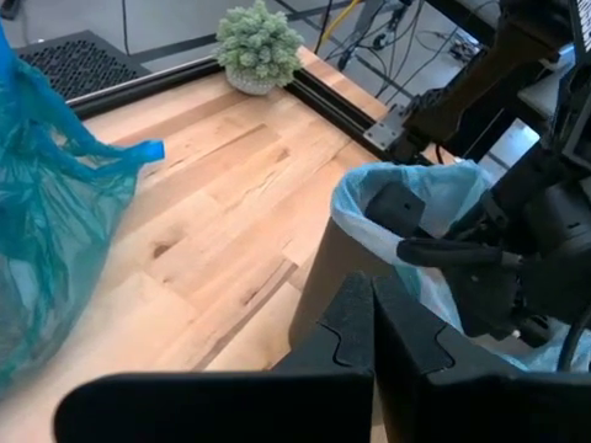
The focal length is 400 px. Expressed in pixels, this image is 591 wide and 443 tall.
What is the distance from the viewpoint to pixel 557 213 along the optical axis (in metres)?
0.221

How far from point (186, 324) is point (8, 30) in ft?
6.402

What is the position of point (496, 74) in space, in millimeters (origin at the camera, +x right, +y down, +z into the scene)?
(330, -242, 622)

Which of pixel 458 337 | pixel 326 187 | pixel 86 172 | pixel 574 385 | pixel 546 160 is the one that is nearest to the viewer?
pixel 574 385

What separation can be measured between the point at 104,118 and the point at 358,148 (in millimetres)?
429

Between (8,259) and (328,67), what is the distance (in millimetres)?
753

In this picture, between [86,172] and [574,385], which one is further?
[86,172]

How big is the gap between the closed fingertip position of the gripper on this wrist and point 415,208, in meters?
0.256

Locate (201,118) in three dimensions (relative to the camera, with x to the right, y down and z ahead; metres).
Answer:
(-0.151, -0.167, 0.665)

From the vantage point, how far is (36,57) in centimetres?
91.2

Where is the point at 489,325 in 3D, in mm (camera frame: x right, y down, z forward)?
(139, 75, 272)

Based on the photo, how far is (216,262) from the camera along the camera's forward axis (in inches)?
20.02

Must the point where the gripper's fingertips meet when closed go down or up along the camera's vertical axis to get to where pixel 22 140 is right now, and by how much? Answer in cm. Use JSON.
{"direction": "up", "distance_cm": 9.3}

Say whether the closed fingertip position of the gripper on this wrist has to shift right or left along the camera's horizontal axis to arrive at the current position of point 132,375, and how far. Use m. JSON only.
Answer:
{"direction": "left", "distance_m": 0.036}

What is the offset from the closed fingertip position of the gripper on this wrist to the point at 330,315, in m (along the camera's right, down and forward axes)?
(-0.014, -0.002, -0.030)

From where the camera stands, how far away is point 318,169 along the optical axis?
686 mm

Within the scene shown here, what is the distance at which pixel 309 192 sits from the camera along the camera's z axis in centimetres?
64.2

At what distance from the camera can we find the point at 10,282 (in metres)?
0.347

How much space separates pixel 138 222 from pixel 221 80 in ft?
1.170

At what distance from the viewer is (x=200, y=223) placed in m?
0.538

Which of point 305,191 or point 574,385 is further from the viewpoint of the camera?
point 305,191

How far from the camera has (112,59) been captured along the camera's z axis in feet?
3.265

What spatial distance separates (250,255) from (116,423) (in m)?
0.497

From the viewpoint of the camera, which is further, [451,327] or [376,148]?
[376,148]

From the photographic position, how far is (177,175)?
576 millimetres

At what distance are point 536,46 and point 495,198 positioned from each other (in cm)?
44.7

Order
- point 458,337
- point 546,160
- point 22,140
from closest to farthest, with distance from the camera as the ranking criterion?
point 458,337, point 546,160, point 22,140
